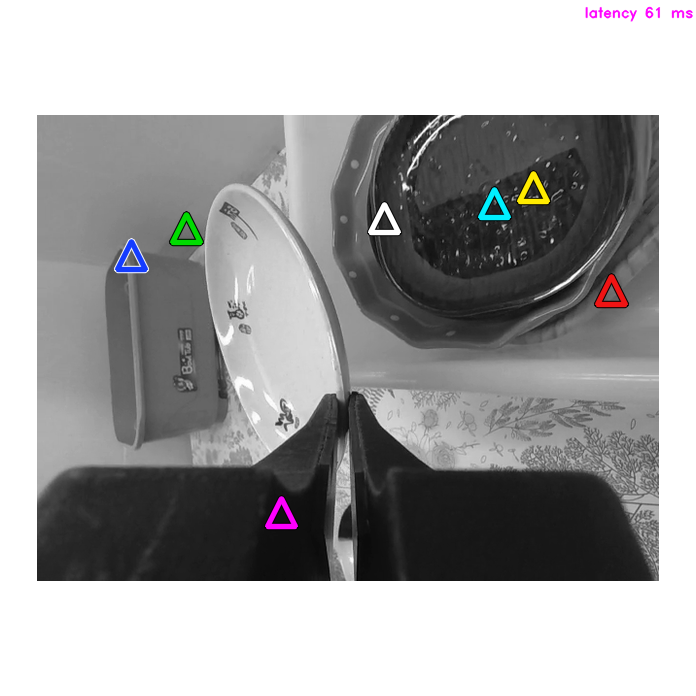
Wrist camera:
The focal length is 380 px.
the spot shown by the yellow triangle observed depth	20.4 cm
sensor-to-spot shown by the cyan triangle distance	21.9 cm
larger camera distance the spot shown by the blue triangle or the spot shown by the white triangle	the spot shown by the blue triangle
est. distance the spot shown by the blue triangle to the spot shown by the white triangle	58.2 cm
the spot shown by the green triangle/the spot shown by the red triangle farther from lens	the spot shown by the green triangle
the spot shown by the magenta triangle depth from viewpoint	4.3 cm
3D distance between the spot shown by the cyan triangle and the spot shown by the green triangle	73.8 cm
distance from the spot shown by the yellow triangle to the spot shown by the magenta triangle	22.1 cm
